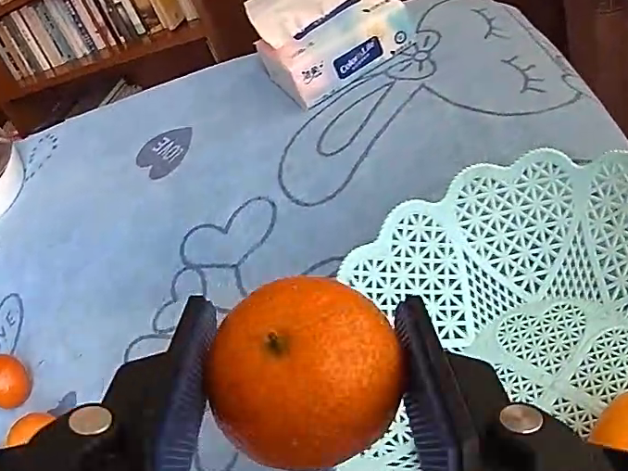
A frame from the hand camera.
Where along the depth axis is the pale blue basket located at (x=596, y=280), counting from the camera? Tell me briefly. -> The distance between the lens and the pale blue basket located at (x=596, y=280) is 10.5 inches.
I need the width of the orange located at (x=304, y=372). Tell me briefly. -> The width across the orange located at (x=304, y=372) works out to 1.5 inches.
Depth reading at the orange located at (x=304, y=372)? Tell me briefly. -> The depth of the orange located at (x=304, y=372) is 3.8 inches.
